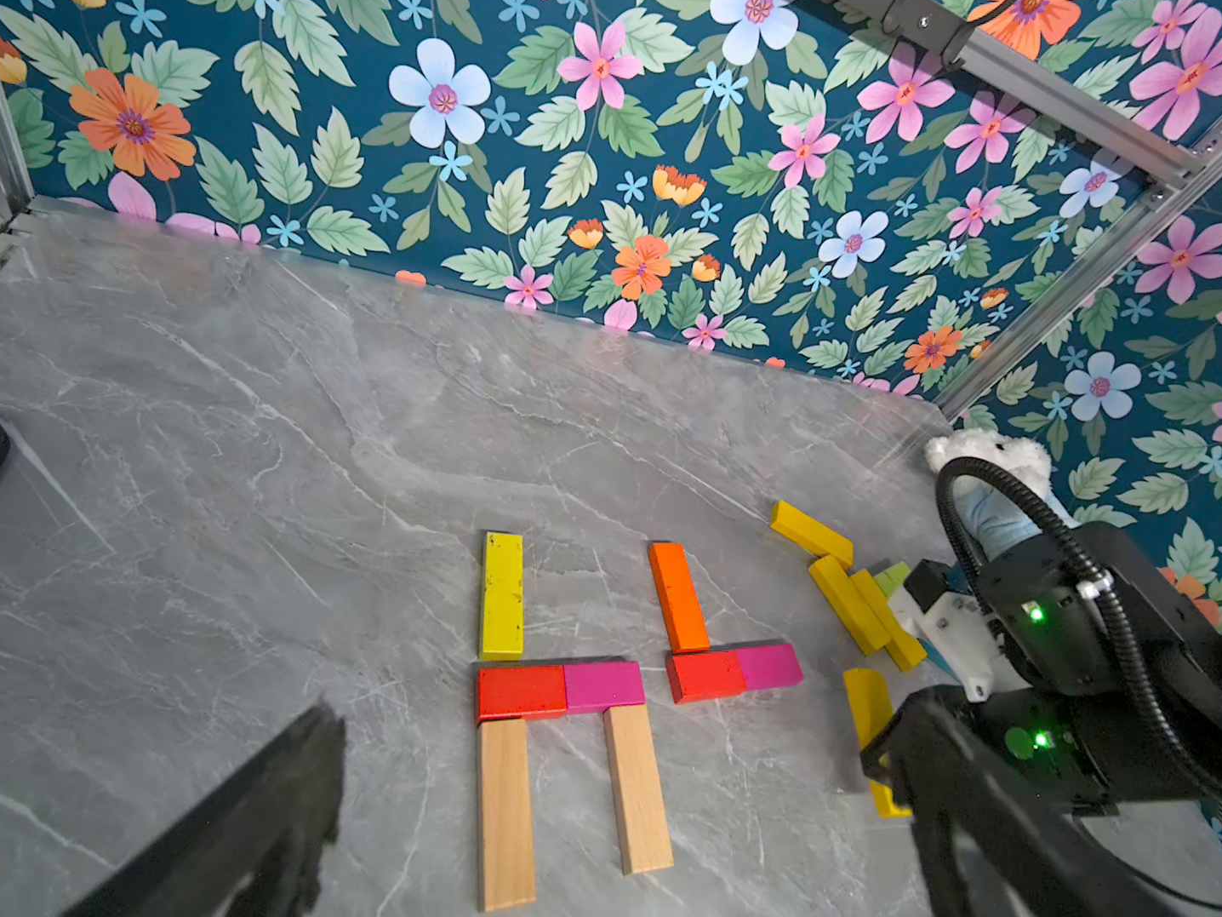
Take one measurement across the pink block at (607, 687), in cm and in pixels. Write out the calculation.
Actual size ≈ 5.7 cm
Edge pixels: (566, 690), (643, 685)
Size in pixels = √((643 - 566)² + (690 - 685)²) = 77 px
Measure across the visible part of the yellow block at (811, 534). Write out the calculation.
Actual size ≈ 9.6 cm
Edge pixels: (774, 513), (853, 559)
Size in pixels = √((853 - 774)² + (559 - 513)²) = 91 px
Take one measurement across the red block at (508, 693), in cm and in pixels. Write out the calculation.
Actual size ≈ 5.9 cm
Edge pixels: (476, 695), (565, 690)
Size in pixels = √((565 - 476)² + (695 - 690)²) = 89 px
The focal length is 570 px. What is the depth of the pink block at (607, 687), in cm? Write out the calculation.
Depth = focal length · actual size / size in pixels = 570 · 5.7 / 77 = 42.2 cm
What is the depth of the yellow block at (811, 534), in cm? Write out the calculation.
Depth = focal length · actual size / size in pixels = 570 · 9.6 / 91 = 60.1 cm
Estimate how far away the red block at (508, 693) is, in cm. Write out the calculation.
Depth = focal length · actual size / size in pixels = 570 · 5.9 / 89 = 37.8 cm
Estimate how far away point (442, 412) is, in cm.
52.6
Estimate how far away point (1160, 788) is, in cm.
26.7
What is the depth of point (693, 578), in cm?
51.7
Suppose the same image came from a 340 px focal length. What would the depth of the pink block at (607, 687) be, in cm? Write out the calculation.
Depth = focal length · actual size / size in pixels = 340 · 5.7 / 77 = 25.2 cm
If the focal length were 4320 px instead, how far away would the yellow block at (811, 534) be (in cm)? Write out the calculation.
Depth = focal length · actual size / size in pixels = 4320 · 9.6 / 91 = 455.7 cm
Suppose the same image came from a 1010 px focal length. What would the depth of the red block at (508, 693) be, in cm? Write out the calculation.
Depth = focal length · actual size / size in pixels = 1010 · 5.9 / 89 = 67.0 cm
